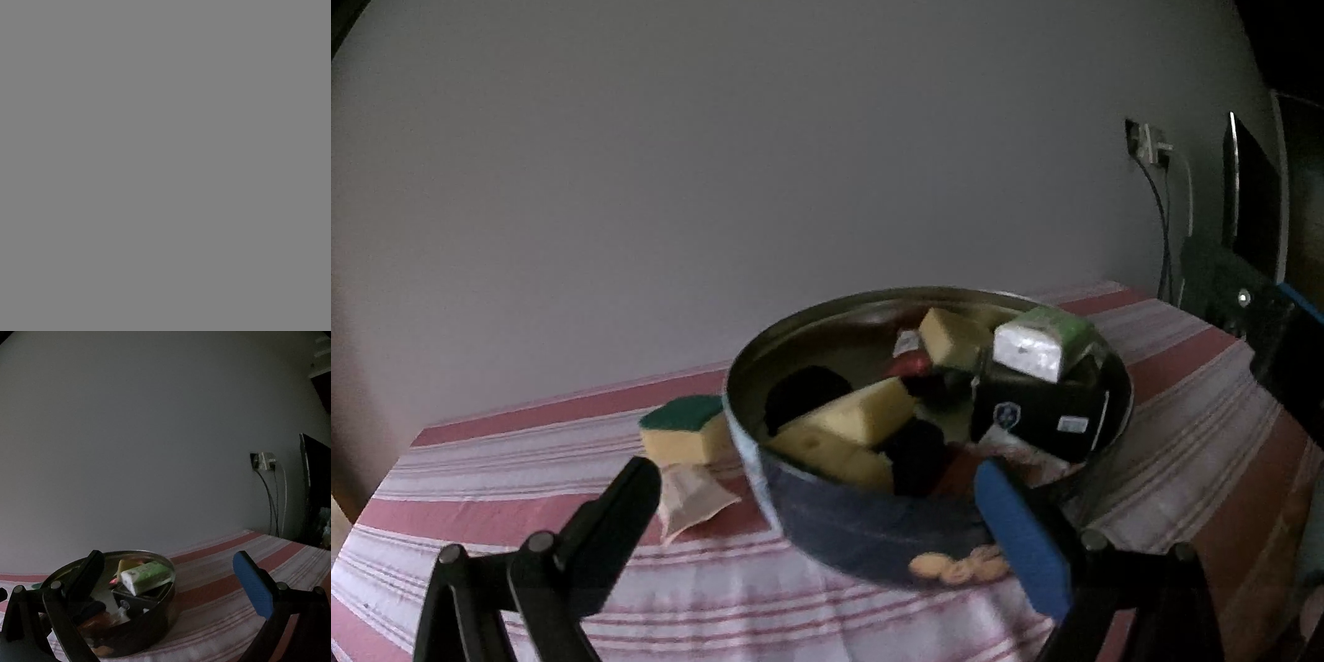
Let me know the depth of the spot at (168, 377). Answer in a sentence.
It's 21.6 in away.

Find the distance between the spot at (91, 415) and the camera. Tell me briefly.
18.4 in.

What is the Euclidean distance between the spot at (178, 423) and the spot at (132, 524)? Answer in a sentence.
That's roughly 16.3 in.

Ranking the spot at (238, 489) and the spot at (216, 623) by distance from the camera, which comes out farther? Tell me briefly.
Probably the spot at (238, 489).

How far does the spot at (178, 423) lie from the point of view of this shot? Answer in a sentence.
That's 22.2 in.

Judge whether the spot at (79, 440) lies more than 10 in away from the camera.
Yes

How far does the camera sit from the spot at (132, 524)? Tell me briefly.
Estimated at 20.6 in.

